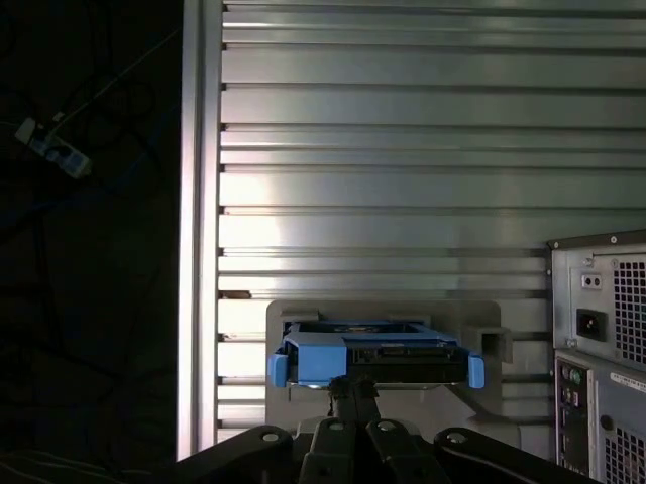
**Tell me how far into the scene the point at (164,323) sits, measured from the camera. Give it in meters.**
~1.153m

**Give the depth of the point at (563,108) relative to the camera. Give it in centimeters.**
~38.4cm

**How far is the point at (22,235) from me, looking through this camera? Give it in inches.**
~44.5in

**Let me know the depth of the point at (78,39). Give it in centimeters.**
~117.2cm

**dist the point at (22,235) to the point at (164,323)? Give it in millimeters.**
~473mm

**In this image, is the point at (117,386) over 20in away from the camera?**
yes

